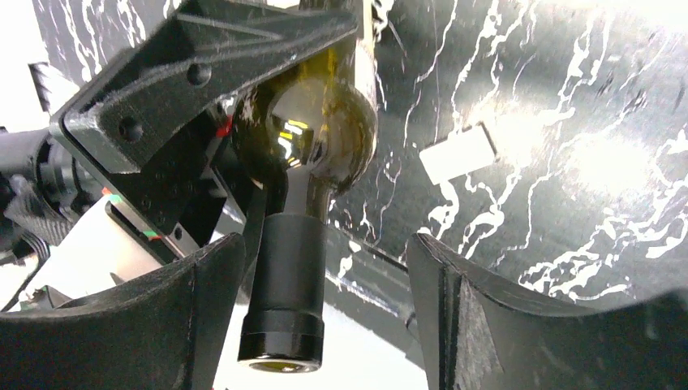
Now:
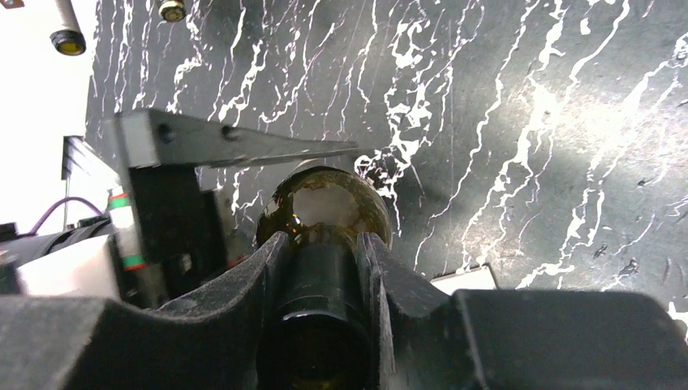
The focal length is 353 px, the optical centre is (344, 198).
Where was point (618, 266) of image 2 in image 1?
[624, 101]
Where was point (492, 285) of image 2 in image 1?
[486, 144]
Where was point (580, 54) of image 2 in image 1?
out of view
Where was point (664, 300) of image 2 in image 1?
[673, 130]
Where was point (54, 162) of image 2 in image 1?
[27, 94]
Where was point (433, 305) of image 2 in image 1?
on the gripper
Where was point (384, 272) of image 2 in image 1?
on the gripper
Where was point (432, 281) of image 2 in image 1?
[423, 150]
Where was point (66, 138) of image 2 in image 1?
[29, 65]
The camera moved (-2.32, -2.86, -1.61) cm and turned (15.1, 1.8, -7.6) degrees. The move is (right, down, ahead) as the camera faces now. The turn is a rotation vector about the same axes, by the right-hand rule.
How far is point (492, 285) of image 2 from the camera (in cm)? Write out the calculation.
Match in image 1: (486, 144)
Lens distortion: small
With the camera's turn undone = (486, 144) rotated by (-15.1, -1.8, 7.6) degrees = (473, 256)
Disparity in y = 256 - 285 = -29 px
Pixels from centre = 256 - 198 = 58 px
Depth = (focal length * move down - pixels from centre * move ahead) / disparity = (353 * (-2.86) - 58 * (-1.61)) / (-29) = (-1009.58 - (-93.38)) / (-29) = -916.2 / (-29) = 31.6 cm
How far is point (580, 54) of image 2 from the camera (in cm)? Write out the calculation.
Match in image 1: out of view, so can't triangulate
Depth by eye ~ 26.3 cm
